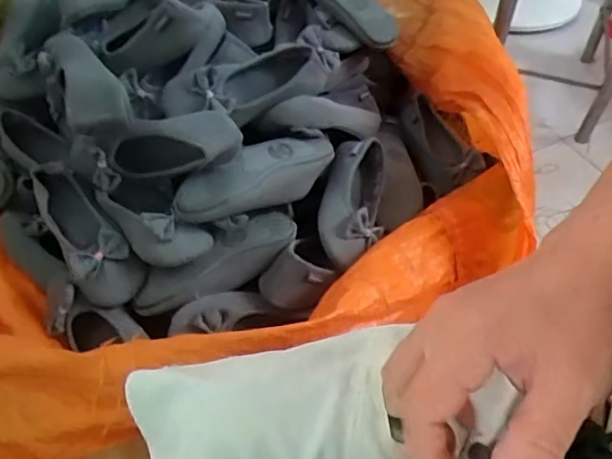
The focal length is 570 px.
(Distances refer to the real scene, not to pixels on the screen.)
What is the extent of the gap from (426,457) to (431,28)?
944 mm

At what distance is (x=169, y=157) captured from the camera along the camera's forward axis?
0.748 m

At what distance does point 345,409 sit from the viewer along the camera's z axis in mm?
336

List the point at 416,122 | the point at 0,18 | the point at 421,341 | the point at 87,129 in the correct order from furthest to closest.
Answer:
the point at 0,18, the point at 416,122, the point at 87,129, the point at 421,341

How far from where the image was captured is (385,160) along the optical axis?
919mm

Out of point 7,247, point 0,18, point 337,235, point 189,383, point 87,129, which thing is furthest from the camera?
point 0,18

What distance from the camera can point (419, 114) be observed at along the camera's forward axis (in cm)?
101.1

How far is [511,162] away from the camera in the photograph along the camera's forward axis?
2.450 ft

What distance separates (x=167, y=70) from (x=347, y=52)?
31.1 centimetres

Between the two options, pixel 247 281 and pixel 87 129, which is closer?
pixel 87 129

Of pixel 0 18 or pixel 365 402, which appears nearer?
pixel 365 402

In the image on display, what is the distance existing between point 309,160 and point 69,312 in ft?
1.264

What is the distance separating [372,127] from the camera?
92.8 cm

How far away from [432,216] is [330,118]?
0.209 m

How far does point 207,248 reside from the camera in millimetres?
757

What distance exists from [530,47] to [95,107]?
1106mm

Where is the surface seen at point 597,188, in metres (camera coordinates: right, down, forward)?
(0.154, -0.021, 0.301)

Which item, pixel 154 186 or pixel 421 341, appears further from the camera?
pixel 154 186

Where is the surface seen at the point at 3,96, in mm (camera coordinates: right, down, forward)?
(-517, -228, 975)

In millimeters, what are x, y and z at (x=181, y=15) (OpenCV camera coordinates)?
(-169, -292, 777)

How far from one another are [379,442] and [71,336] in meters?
0.567

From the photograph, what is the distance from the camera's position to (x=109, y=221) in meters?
0.769

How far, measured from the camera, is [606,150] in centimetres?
116.5
